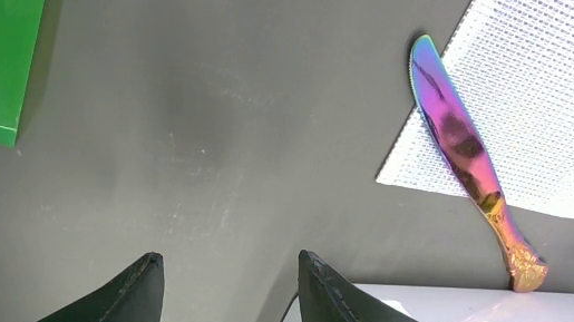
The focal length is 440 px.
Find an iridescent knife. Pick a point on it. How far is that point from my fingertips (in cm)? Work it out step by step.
Where the fingertips would meet: at (229, 261), depth ≈ 14.9 cm
Iridescent knife: at (447, 118), depth ≈ 19.2 cm
Forward = object depth − fingertip depth = 19.2 − 14.9 = 4.3 cm
Right of the fingertips ≈ 9.7 cm
Down from the fingertips ≈ -5.8 cm
Total distance = √(forward² + right² + down²) = √(4.3² + 9.7² + (-5.8)²) = 12.1 cm
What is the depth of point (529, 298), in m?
0.292
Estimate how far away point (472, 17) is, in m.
0.169
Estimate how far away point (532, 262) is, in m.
0.276
